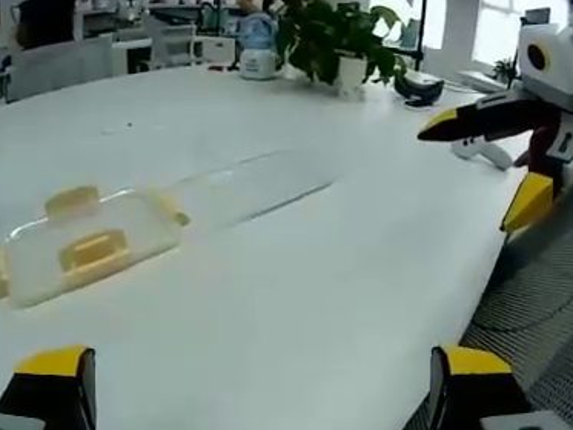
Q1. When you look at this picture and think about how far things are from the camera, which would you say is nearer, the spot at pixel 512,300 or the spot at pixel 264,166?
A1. The spot at pixel 512,300.

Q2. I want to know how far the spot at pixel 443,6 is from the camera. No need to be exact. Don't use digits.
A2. Four thousand five hundred millimetres.

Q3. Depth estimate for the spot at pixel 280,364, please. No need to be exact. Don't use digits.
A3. One hundred ninety-six millimetres.

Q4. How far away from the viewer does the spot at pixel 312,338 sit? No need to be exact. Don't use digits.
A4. Two hundred seventeen millimetres.

